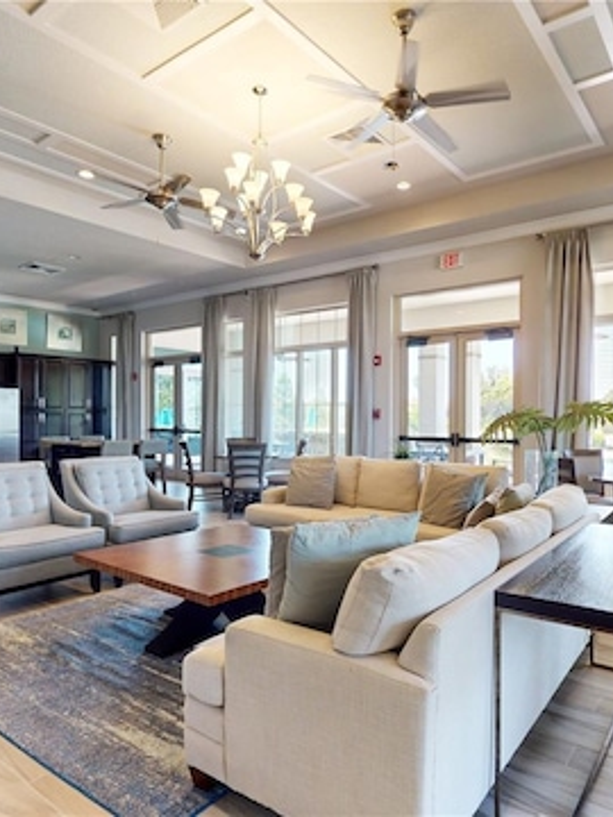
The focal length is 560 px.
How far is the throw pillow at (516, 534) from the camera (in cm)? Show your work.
Edges: (497, 542), (550, 511)
Real size: about 24.0 cm
Size in the image = sqrt((550 - 497)^2 + (542 - 511)^2) = 61 px
Distance from the camera = focal length * real size / size in the image = 560 * 24.0 / 61 = 220.3 cm
